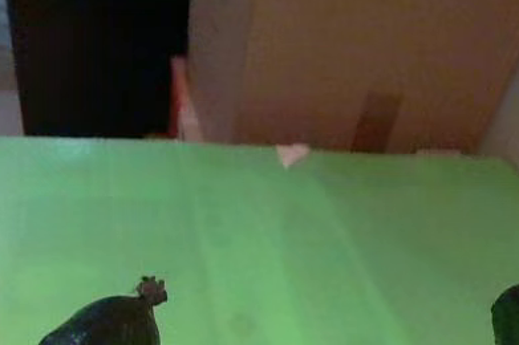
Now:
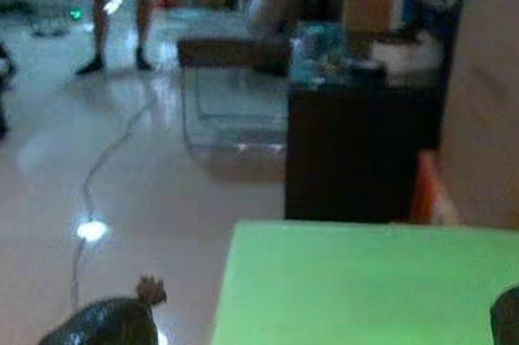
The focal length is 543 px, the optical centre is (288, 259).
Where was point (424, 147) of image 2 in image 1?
[174, 53]
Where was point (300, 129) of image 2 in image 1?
[25, 23]
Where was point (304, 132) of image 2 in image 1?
[31, 27]
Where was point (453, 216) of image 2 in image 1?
[196, 130]
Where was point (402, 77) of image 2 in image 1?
out of view
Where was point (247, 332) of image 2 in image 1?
out of view
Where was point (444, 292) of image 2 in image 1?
[136, 214]
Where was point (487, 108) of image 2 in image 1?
[216, 9]
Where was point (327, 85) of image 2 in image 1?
out of view
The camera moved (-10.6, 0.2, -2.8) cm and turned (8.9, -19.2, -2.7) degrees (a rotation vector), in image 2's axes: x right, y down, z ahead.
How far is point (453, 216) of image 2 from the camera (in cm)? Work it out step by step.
Match in image 1: (196, 130)
Lens distortion: small
With the camera's turn undone = (196, 130) rotated by (-8.9, 19.2, 2.7) degrees = (384, 217)
Shift in x = 384 − 453 = -69 px
Pixels from centre = 384 − 288 = 96 px
Depth = (focal length × move right − pixels from centre × move ahead) ÷ shift = (543 × (-10.6) − 96 × (-2.8)) ÷ (-69) = (-5755.8 − (-268.8)) ÷ (-69) = -5487 ÷ (-69) = 79.5 cm
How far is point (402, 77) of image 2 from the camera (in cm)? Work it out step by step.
Match in image 1: out of view, so can't triangulate
Depth ≈ 95.8 cm
